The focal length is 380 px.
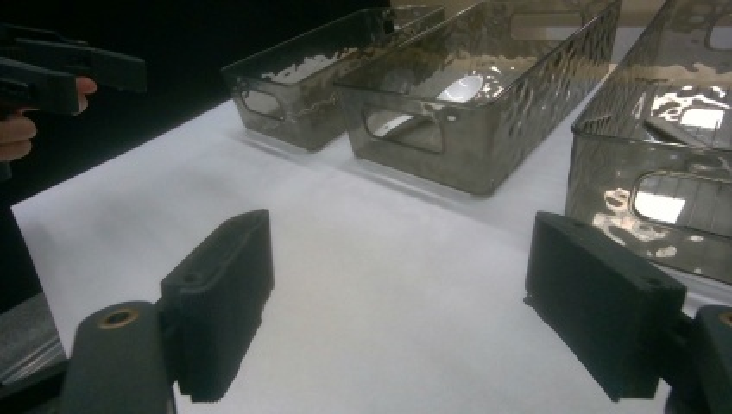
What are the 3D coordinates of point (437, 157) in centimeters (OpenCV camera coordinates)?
(5.6, -3.8, 29.2)

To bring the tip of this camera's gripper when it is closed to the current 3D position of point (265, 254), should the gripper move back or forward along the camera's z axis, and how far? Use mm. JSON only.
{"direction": "back", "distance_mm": 24}

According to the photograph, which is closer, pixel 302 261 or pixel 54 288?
pixel 302 261

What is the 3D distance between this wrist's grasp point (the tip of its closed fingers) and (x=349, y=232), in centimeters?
18.0

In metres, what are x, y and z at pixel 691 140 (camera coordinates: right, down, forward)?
(0.250, -0.051, 0.285)

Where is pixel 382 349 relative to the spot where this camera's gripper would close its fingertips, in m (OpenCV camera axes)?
(0.001, 0.072, 0.095)

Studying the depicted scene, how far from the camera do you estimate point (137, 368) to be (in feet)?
0.166

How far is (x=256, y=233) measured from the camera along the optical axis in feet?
0.276

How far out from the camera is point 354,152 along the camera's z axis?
371mm

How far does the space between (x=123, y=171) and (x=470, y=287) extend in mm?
444

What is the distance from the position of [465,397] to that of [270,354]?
0.366ft

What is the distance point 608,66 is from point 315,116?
0.314m

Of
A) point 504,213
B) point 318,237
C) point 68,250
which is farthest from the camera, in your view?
point 68,250

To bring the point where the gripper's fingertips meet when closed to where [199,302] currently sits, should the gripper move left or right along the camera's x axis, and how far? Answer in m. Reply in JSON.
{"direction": "left", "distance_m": 0.037}

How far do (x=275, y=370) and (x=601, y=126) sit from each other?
253mm

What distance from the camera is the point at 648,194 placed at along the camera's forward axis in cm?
18.8

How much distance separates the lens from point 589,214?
216mm

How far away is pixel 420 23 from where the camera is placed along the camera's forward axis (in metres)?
0.455

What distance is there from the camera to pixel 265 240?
0.089 meters

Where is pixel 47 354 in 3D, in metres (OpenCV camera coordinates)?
(-0.919, 0.426, 1.078)

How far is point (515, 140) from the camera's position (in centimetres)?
28.4

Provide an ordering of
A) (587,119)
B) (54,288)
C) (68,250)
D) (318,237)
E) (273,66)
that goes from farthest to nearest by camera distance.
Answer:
(273,66)
(68,250)
(54,288)
(318,237)
(587,119)

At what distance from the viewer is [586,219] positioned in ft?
0.719

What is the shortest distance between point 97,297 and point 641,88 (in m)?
0.494

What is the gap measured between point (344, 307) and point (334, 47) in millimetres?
438

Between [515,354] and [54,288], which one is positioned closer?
[515,354]
